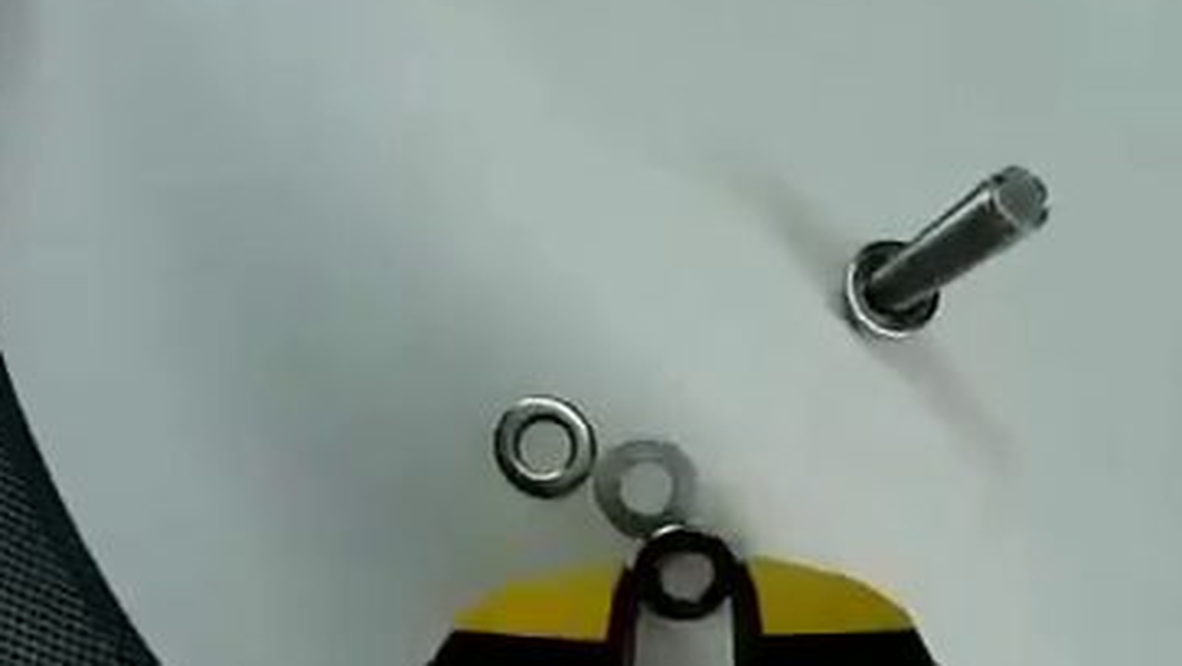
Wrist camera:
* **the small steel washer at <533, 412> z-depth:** 13.1 cm
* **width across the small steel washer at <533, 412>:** 2.0 cm
